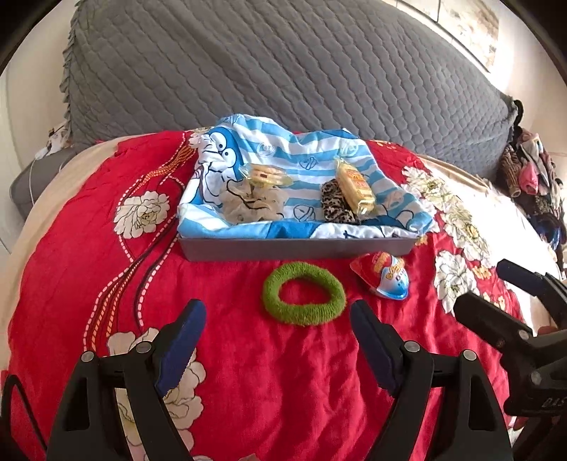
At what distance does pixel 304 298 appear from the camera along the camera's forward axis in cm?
22.6

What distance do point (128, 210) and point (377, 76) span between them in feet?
2.472

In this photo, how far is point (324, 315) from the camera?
19.7 centimetres

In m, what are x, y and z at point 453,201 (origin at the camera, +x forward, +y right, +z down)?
(0.373, 0.387, -0.093)

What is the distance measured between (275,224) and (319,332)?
11.8cm

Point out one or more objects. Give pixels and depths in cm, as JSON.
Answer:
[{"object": "green scrunchie", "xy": [304, 299], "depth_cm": 22.5}, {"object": "blue striped cartoon cloth", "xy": [301, 167], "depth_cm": 38.7}, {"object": "grey quilted headboard", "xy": [284, 71], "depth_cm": 46.9}, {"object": "grey tray", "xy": [294, 248], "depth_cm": 24.2}, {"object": "beige scrunchie", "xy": [248, 206], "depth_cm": 24.7}, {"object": "blue-and-red King Egg packet", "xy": [385, 276], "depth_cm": 21.5}]

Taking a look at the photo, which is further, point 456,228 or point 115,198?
point 456,228

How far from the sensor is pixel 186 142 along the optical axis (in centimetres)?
41.7

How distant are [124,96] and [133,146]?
9.09 inches

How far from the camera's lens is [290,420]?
0.469 feet

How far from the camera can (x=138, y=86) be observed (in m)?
0.395

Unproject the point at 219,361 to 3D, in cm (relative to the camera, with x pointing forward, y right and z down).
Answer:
(17.3, -5.5, 10.8)

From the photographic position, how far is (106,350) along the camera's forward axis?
14.5cm

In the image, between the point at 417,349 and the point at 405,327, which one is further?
the point at 405,327

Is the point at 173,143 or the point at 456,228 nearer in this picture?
the point at 456,228

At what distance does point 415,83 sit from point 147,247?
893 mm

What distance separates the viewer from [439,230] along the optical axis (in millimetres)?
312

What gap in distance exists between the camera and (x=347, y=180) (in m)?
0.287
